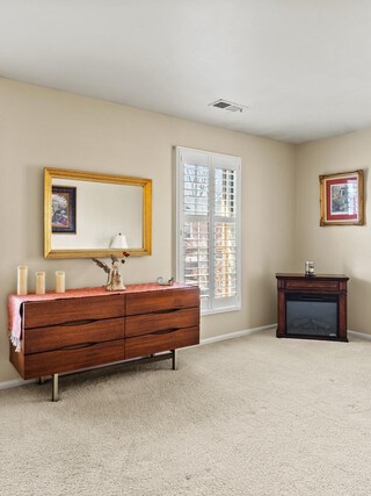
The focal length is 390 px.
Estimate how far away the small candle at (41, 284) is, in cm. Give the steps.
Edge pixels: (40, 271), (40, 295)
Physical size ≈ 19.5 cm
Size in the image = 295 - 271 = 24 px
Depth = focal length × physical size / size in the image = 390 × 19.5 / 24 = 316.9 cm
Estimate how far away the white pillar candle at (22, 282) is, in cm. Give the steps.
Edge pixels: (22, 265), (22, 295)
Physical size ≈ 25.0 cm
Size in the image = 295 - 265 = 30 px
Depth = focal length × physical size / size in the image = 390 × 25.0 / 30 = 325.0 cm
